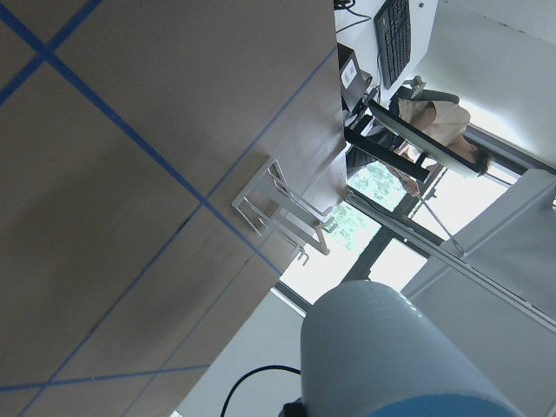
1. Taking 20 centimeters as the threshold, is point 64,47 beyond it from the camera?
(1) Yes
(2) No
(1)
2. Point 319,177 — depth?
(1) 227 centimeters
(2) 59 centimeters
(3) 446 centimeters
(4) 115 centimeters
(4)
3. Need depth of point 76,71 from the camera.
(1) 70 centimeters
(2) 39 centimeters
(2)
4. what depth is point 56,389 at
(1) 68 centimeters
(2) 35 centimeters
(1)
